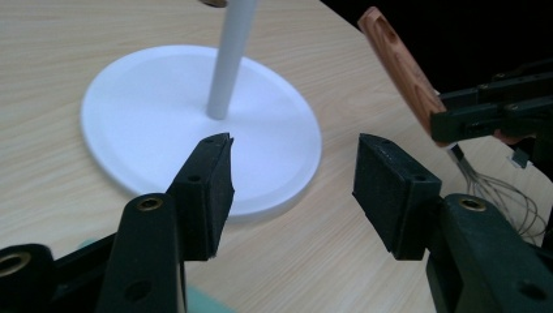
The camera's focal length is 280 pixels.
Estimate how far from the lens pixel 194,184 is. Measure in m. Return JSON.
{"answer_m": 0.075}

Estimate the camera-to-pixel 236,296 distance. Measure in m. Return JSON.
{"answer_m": 0.179}

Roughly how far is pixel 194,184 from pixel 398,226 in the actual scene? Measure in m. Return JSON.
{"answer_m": 0.058}

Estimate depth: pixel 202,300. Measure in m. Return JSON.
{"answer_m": 0.165}

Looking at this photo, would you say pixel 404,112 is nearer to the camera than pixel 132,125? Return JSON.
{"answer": false}

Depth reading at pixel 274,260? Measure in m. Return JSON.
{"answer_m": 0.201}

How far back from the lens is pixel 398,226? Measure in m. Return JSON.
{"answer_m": 0.081}

